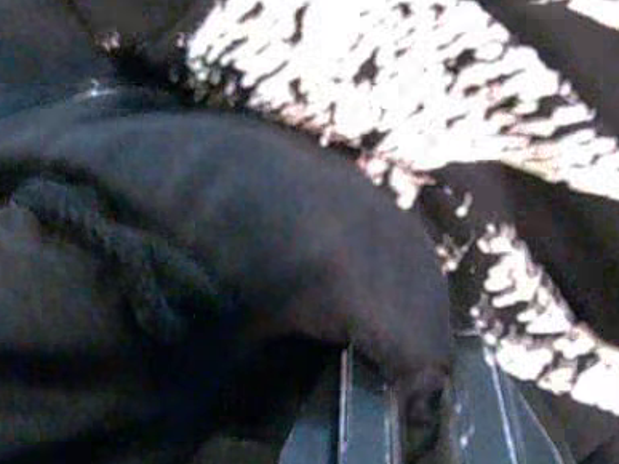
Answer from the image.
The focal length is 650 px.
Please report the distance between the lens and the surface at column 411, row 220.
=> 8.2 cm.
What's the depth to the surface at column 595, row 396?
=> 8.9 cm.
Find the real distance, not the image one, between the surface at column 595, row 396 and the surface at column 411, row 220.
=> 3.7 cm.
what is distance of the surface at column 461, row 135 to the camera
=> 8.5 cm.
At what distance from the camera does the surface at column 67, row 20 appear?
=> 9.7 cm.
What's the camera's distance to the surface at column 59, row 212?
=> 8.2 cm.
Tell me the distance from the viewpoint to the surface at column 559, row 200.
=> 8.9 cm.
